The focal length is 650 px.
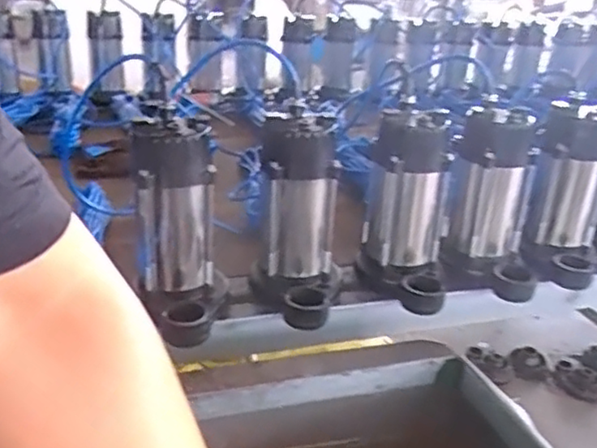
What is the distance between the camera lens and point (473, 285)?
2.845 feet

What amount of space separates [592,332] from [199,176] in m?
1.753

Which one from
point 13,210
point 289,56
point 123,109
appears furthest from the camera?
point 289,56

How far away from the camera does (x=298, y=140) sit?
739 mm

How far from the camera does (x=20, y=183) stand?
0.935 ft

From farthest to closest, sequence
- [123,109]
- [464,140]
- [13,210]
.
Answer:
[123,109] → [464,140] → [13,210]

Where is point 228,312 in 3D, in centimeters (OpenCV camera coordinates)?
(-8.9, 11.2, 82.0)

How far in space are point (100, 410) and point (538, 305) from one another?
84.9 centimetres

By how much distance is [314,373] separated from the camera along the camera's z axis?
2.319 ft

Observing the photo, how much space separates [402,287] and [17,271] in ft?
1.960

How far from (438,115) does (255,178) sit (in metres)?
0.403

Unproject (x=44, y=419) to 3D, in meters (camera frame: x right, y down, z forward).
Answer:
(-0.112, 0.086, 0.286)

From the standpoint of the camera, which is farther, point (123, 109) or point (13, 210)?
point (123, 109)

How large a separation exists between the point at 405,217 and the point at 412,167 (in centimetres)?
8.7

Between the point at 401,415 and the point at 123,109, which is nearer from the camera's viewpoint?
the point at 401,415

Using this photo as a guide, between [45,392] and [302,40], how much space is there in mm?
1631

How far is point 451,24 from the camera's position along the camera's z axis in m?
1.829

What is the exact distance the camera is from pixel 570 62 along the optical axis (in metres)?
2.059

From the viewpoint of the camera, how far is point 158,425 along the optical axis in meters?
0.309

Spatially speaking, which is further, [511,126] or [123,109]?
[123,109]

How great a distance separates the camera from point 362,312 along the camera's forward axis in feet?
2.777

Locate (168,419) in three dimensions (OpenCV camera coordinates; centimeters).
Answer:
(-6.3, 9.5, 31.6)

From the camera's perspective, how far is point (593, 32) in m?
2.012
